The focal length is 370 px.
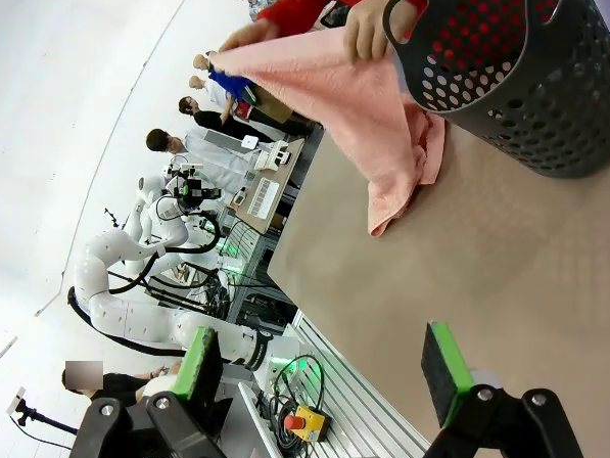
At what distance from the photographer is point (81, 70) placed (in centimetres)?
322.4

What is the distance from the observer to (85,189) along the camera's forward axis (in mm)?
3539

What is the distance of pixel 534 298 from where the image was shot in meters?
0.362

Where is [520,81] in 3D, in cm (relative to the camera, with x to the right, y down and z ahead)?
(17.1, -11.8, 24.2)

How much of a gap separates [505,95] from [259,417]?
115.4 centimetres

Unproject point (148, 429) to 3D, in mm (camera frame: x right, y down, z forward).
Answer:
(-47, 60, 93)

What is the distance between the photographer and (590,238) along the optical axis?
0.318m

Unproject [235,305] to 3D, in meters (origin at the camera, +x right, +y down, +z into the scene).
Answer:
(-0.404, 0.442, 2.093)

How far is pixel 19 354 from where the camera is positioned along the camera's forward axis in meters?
2.625

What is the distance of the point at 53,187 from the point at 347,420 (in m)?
3.988

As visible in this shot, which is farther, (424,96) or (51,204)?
(51,204)

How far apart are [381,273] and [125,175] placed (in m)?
3.707

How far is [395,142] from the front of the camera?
584 mm

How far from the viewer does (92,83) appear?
3.312 m

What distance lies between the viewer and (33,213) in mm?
3361

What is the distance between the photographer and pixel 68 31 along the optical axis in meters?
3.054

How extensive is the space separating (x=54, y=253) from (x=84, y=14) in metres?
2.703

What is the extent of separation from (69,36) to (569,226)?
14.745 ft

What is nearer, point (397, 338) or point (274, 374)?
point (397, 338)

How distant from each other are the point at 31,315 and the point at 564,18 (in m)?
4.694

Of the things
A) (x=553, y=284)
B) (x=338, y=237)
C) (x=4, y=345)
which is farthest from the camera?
(x=4, y=345)

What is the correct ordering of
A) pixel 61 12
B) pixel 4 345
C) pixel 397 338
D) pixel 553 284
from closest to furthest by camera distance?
pixel 553 284
pixel 397 338
pixel 4 345
pixel 61 12

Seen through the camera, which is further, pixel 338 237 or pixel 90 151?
pixel 90 151
